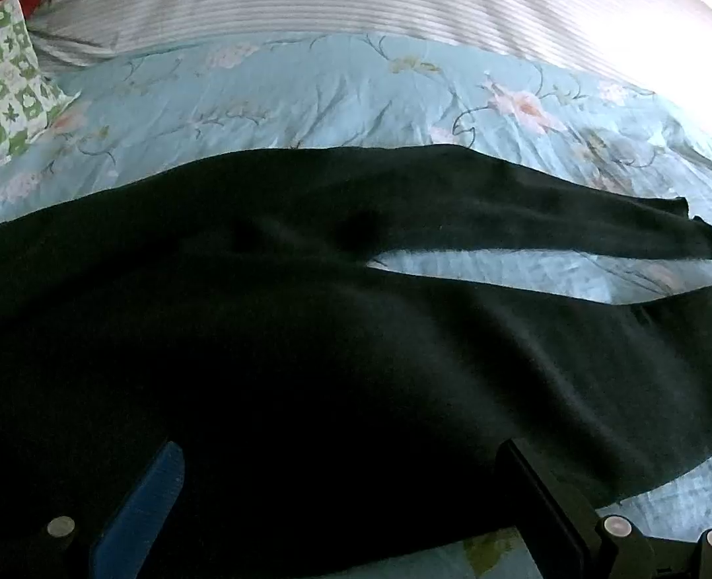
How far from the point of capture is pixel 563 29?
0.52 metres

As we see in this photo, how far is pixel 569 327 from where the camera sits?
0.21 meters

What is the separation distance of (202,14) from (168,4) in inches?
2.28

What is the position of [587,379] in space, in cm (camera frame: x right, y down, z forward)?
(12.0, 4.4, 18.2)

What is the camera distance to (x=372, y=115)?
1.309 ft

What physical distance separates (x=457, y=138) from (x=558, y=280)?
0.20 m

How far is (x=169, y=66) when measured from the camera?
47.1 cm

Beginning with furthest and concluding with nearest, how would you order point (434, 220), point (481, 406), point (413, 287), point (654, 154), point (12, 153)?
point (654, 154) → point (12, 153) → point (434, 220) → point (413, 287) → point (481, 406)

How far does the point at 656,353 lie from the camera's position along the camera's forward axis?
0.657 feet

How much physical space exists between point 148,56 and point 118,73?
0.05 m

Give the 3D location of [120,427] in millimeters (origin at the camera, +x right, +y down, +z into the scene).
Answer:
(-100, 57, 145)

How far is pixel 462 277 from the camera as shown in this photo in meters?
0.24

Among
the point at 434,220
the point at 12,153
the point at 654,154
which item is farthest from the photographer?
the point at 654,154

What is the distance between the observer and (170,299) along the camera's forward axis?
0.609 ft

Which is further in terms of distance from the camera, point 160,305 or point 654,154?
point 654,154

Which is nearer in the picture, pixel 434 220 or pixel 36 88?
pixel 434 220

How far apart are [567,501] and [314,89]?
1.504 feet

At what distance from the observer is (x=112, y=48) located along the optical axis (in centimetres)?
48.3

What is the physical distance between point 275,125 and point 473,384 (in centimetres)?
31.8

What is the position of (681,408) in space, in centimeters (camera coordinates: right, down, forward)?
(18.8, 6.2, 17.1)

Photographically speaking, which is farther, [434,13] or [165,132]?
[434,13]

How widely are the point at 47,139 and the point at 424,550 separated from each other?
1.814ft

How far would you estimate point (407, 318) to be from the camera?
19.1 centimetres
